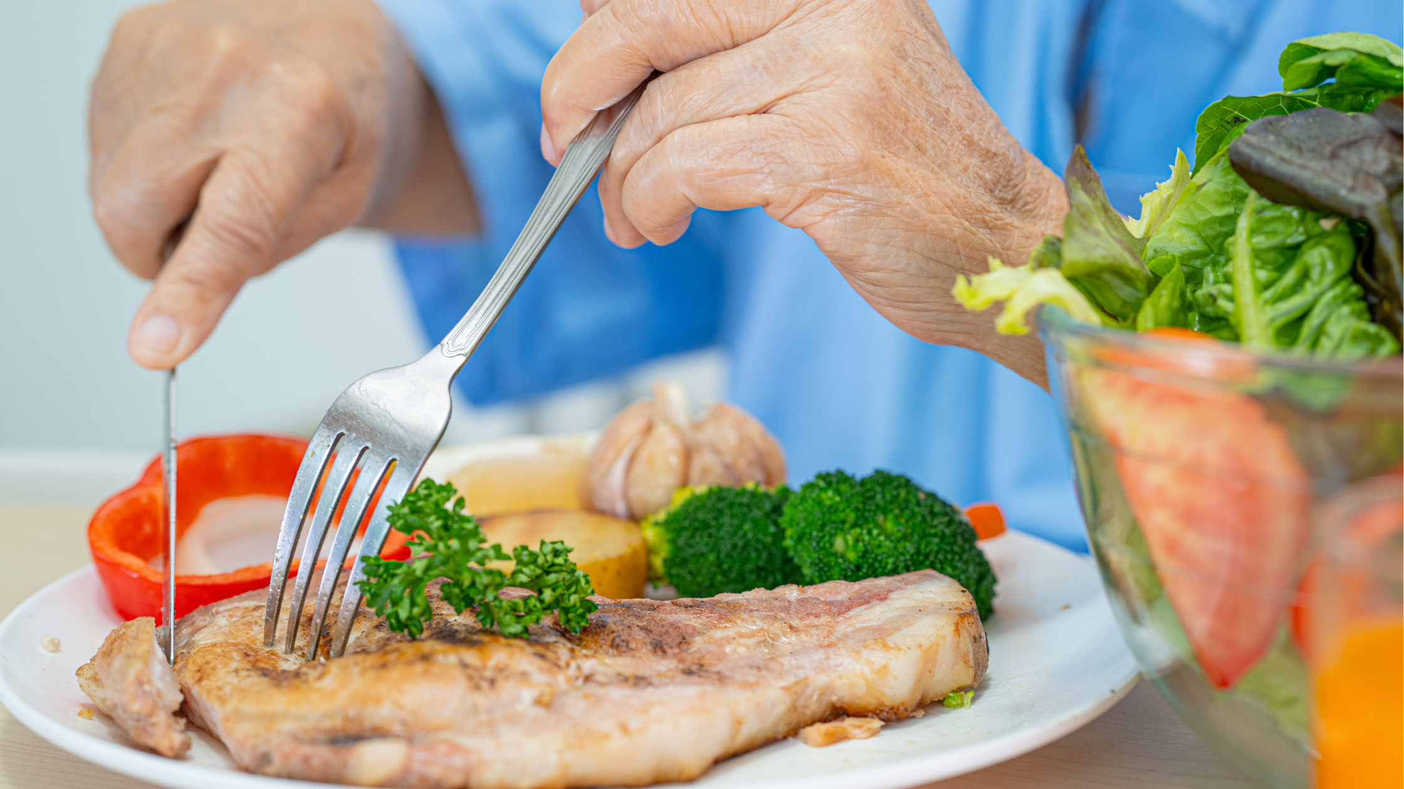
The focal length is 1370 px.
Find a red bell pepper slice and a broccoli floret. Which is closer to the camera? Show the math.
Red bell pepper slice: at (195, 490), depth ≈ 38.9 cm
Broccoli floret: at (882, 532), depth ≈ 35.3 cm
Depths: 35.3 < 38.9
Answer: broccoli floret
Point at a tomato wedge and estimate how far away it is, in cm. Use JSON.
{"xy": [1208, 510], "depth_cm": 22.9}
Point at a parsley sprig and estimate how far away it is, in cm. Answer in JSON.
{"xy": [468, 572], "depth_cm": 27.0}
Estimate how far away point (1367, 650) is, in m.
0.209
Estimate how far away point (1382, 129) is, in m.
0.246
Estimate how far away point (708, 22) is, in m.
0.329
